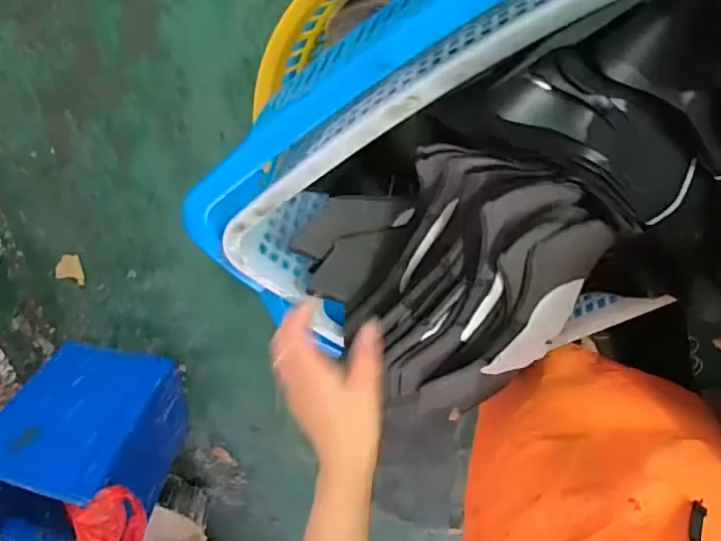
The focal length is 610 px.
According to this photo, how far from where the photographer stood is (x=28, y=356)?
1.43 meters

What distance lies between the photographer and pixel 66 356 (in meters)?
1.32

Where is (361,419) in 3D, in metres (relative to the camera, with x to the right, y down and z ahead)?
(-0.001, 0.114, 0.462)

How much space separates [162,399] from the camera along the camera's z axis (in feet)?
4.02

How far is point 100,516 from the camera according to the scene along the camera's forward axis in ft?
3.02

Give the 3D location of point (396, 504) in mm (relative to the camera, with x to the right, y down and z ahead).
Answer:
(71, 557, 1384)

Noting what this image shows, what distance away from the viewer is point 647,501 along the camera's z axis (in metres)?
0.50

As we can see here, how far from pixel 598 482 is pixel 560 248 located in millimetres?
232

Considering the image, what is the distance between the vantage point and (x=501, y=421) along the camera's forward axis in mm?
654

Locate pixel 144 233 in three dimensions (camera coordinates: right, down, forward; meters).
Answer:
(-0.440, -0.079, 1.178)

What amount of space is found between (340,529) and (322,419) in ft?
0.28

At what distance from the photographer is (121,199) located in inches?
45.45

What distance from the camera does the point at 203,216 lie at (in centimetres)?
52.2

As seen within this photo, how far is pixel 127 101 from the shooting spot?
105.4 cm
